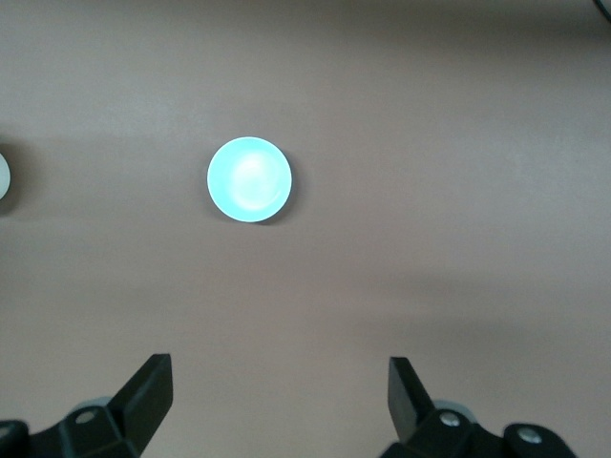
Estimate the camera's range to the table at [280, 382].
598 mm
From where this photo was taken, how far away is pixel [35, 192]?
572 mm
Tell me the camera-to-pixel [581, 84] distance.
549 mm
